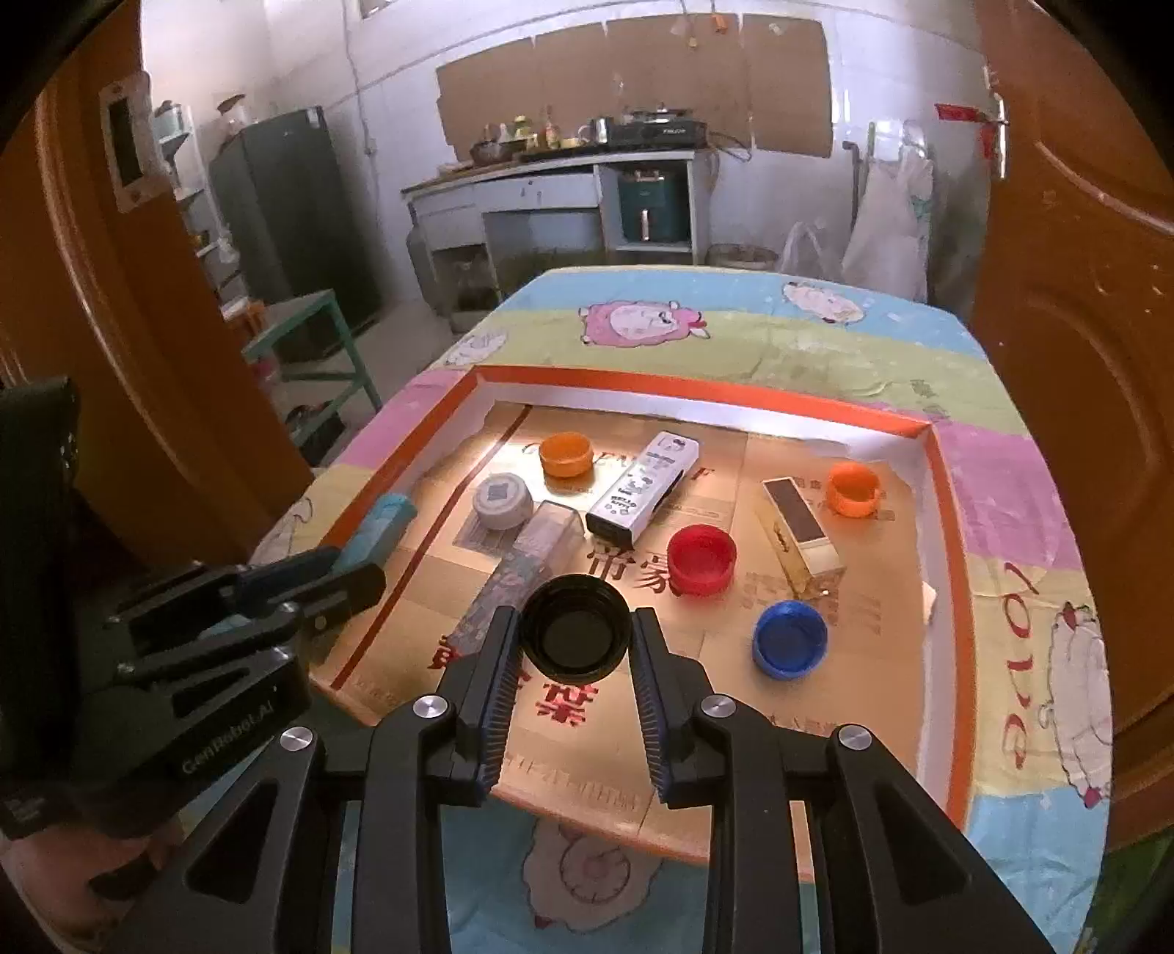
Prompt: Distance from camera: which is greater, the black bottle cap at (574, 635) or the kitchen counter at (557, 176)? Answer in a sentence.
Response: Depth comparison of the black bottle cap at (574, 635) and the kitchen counter at (557, 176): the farther is the kitchen counter.

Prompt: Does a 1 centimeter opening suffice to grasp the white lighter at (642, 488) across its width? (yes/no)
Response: no

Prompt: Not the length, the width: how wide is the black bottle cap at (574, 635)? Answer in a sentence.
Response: The real width of the black bottle cap at (574, 635) is roughly 3.0 centimeters.

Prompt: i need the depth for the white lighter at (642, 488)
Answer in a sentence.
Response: Relative to the camera, the white lighter at (642, 488) sits at a depth of 21.9 centimeters.

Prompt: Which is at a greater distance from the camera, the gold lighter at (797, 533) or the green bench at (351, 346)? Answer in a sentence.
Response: For the gold lighter at (797, 533) versus the green bench at (351, 346), the deeper object is the green bench.

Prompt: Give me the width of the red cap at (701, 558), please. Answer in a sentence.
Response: In reality, the red cap at (701, 558) is 3.1 centimeters wide.

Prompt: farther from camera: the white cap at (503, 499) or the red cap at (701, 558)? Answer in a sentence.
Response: Measured from the camera, the farther of the white cap at (503, 499) and the red cap at (701, 558) is the white cap.

